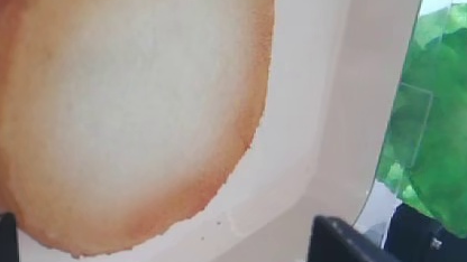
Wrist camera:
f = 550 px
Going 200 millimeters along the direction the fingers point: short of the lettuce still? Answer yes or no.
No.
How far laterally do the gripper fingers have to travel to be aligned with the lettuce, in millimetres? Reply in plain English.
Roughly 140 millimeters to the right for the lettuce.
